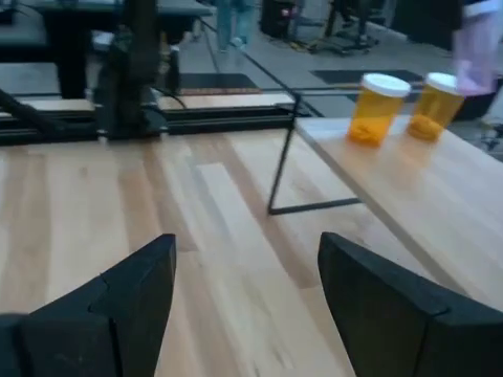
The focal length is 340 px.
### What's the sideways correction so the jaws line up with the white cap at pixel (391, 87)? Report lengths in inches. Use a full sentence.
Lining my fingers up with the white cap at pixel (391, 87) takes a sideways move of 6.2 in right.

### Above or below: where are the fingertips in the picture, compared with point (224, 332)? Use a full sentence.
The fingertips appear above point (224, 332) in the picture.

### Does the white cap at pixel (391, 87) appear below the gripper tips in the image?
No.

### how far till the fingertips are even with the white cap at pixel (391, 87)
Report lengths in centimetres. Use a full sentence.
The remaining forward travel before the fingers are even with the white cap at pixel (391, 87) is 24.8 cm.

